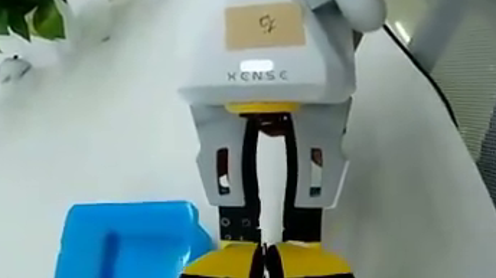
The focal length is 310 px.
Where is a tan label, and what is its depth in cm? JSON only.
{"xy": [255, 25], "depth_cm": 9.5}
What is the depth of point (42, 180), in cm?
30.4
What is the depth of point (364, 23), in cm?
10.0
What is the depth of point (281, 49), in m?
0.093
